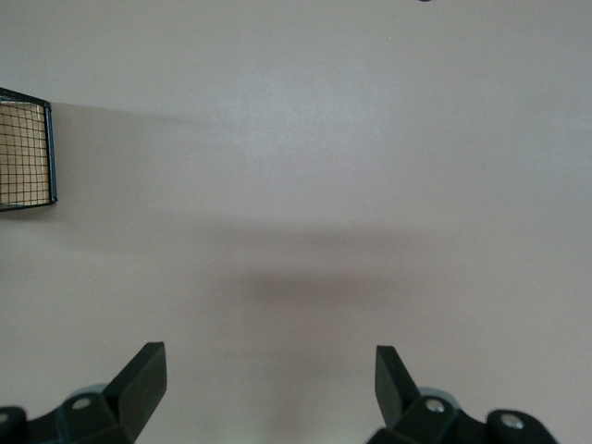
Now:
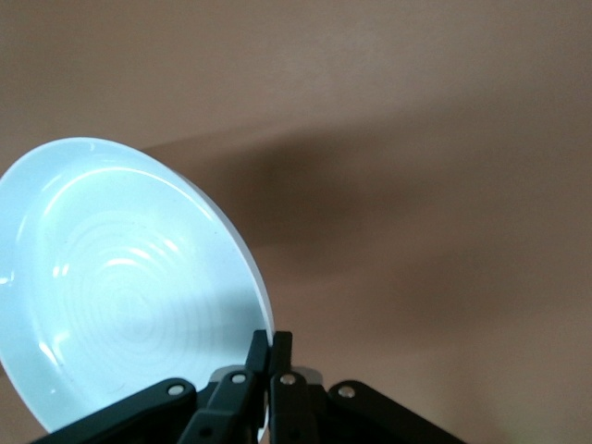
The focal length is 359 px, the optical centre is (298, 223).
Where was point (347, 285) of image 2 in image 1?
[203, 282]
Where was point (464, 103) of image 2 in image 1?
[332, 159]
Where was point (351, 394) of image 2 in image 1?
on the gripper
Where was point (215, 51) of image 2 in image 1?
[154, 49]
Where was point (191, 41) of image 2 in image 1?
[137, 34]
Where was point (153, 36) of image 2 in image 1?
[104, 17]
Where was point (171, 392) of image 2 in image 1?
on the gripper
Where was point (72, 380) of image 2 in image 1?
out of view
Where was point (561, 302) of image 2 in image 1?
[370, 340]
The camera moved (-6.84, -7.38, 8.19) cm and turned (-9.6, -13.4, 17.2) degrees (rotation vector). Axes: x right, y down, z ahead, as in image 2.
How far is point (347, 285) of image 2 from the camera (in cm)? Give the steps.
In image 1: (203, 282)
Lens distortion: small
Corrected for the turn = (203, 282) rotated by (9.6, 13.4, -17.2) degrees = (301, 233)
Disparity in y = 233 - 285 = -52 px
Pixels from centre = 233 - 223 = 10 px
Depth = (focal length * move down - pixels from centre * move ahead) / disparity = (359 * (-7.38) - 10 * 8.19) / (-52) = (-2649.42 - 81.9) / (-52) = -2731.32 / (-52) = 52.5 cm
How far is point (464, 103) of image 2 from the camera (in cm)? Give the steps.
In image 1: (332, 159)
Lens distortion: small
Corrected for the turn = (332, 159) rotated by (9.6, 13.4, -17.2) degrees = (390, 69)
Disparity in x = 390 - 464 = -74 px
Pixels from centre = 390 - 298 = 92 px
Depth = (focal length * move right - pixels from centre * move ahead) / disparity = (359 * (-6.84) - 92 * 8.19) / (-74) = (-2455.56 - 753.48) / (-74) = -3209.04 / (-74) = 43.4 cm
